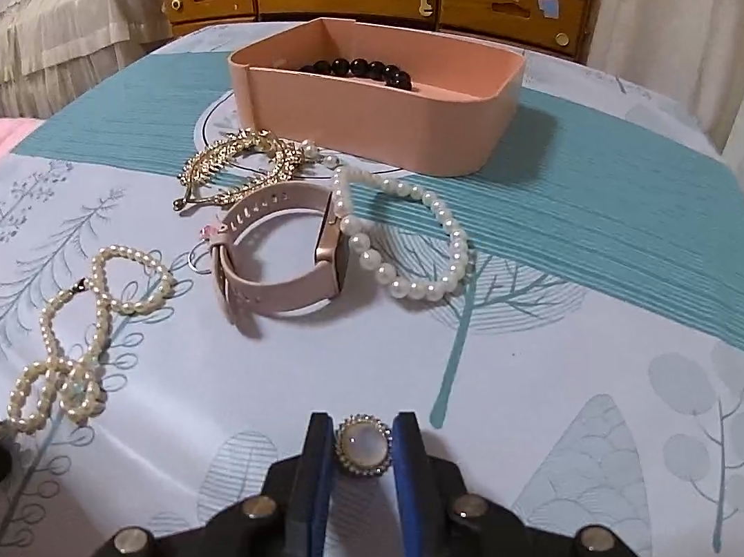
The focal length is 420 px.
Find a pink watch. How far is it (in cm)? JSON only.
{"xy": [323, 284], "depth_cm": 15.1}
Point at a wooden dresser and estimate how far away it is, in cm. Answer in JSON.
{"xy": [496, 0], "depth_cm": 71.8}
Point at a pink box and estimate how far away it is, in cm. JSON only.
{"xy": [442, 128], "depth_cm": 19.1}
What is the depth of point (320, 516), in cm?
8.4
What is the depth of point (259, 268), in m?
0.18
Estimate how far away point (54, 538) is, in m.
0.10
